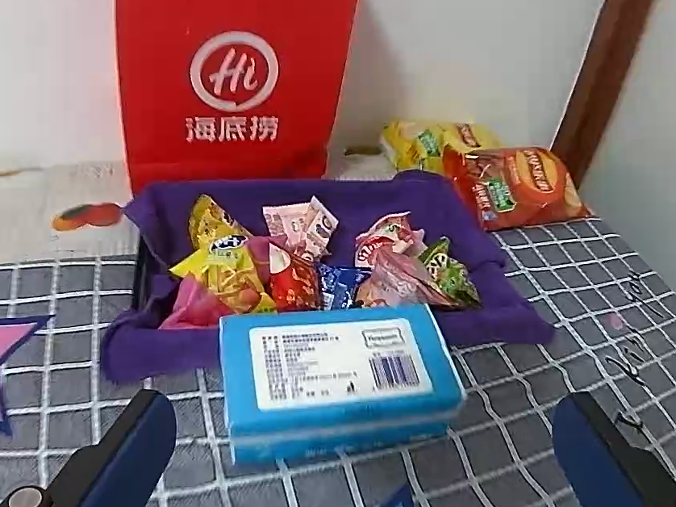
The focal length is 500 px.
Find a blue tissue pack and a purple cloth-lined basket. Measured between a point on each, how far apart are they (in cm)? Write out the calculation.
Blue tissue pack: at (312, 381), depth ≈ 30.6 cm
Purple cloth-lined basket: at (137, 352), depth ≈ 33.4 cm
Offset across the image ≈ 13.5 cm
Depth offset = 33.4 - 30.6 = 2.8 cm
Distance = √(offset across the image² + depth offset²) = √(13.5² + 2.8²) = 13.8 cm
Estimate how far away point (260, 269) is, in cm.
38.7
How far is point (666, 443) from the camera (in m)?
0.36
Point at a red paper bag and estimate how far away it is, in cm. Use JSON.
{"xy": [231, 31], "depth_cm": 40.7}
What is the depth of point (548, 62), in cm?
70.6
